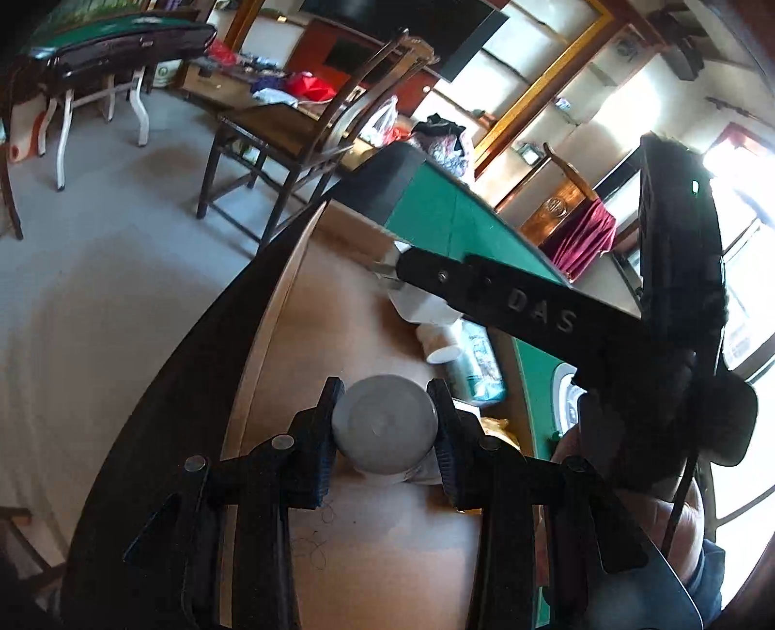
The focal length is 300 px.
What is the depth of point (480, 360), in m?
0.242
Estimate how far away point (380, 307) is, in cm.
22.9
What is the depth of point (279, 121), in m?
0.891
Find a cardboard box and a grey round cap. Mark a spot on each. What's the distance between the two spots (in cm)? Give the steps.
Cardboard box: pixel (339, 533), depth ≈ 12.5 cm
Grey round cap: pixel (385, 419), depth ≈ 9.0 cm
Difference across the image ≈ 8.5 cm
Depth difference = 12.5 - 9.0 = 3.5 cm
Total distance = √(difference across the image² + depth difference²) = √(8.5² + 3.5²) = 9.2 cm
